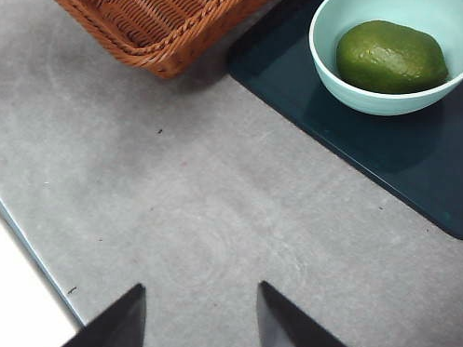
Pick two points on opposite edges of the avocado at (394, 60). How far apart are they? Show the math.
True size ≈ 8.1 cm
Opposite edges: (337, 45), (447, 75)
Size in the image = √((447 - 337)² + (75 - 45)²) = 114 px
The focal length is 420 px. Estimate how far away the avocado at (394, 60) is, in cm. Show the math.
Depth = focal length · true size / size in the image = 420 · 8.1 / 114 = 29.8 cm
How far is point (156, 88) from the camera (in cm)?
40.4
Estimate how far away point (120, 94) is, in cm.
41.1
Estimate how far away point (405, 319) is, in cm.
28.2
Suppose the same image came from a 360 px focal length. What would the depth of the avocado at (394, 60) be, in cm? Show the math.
Depth = focal length · true size / size in the image = 360 · 8.1 / 114 = 25.6 cm
